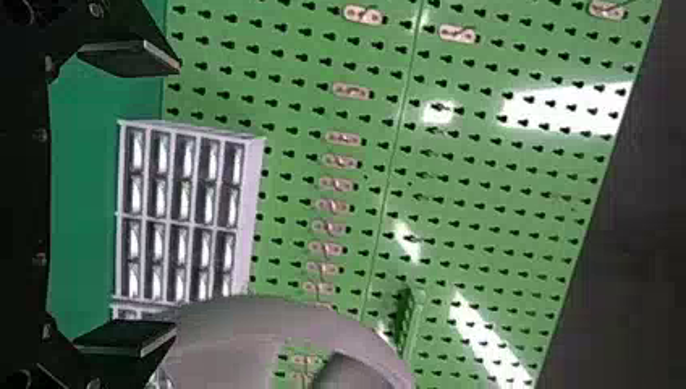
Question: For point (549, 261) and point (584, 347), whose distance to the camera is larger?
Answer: Point (584, 347)

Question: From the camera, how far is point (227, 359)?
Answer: 8.9 inches

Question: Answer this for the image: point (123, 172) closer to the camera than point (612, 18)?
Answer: Yes

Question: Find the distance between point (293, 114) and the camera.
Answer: 28.9 inches

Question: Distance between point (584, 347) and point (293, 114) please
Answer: 40.3 inches

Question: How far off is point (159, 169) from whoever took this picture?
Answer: 23.5 inches

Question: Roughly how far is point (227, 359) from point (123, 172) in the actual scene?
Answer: 19.6 inches

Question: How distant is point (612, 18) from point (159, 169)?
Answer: 37.3 inches

